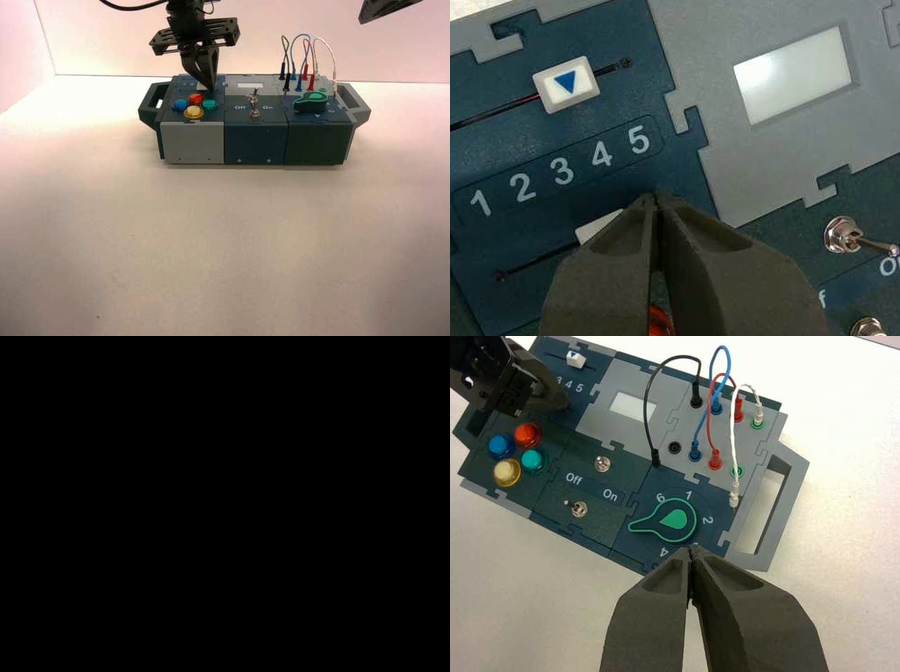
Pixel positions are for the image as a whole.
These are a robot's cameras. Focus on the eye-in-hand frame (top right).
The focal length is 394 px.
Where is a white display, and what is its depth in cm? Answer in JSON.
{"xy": [793, 75], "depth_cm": 15.6}
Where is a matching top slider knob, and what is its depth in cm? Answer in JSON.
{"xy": [564, 84], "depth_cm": 12.2}
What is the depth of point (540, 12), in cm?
13.2
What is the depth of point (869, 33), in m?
0.160
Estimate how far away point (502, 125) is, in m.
0.134
